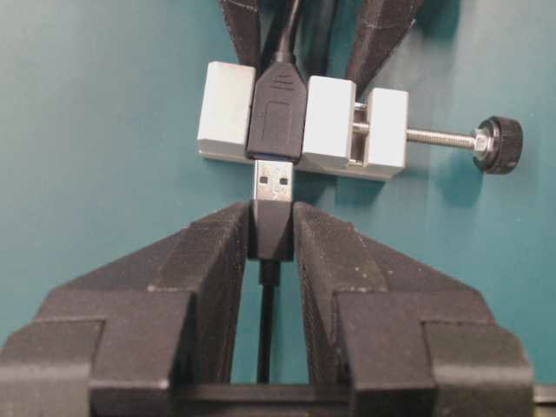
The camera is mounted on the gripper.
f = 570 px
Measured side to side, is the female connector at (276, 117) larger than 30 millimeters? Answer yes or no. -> No.
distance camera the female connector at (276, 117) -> Its depth is about 16.4 centimeters.
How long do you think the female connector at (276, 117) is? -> It's 2.9 centimeters long.
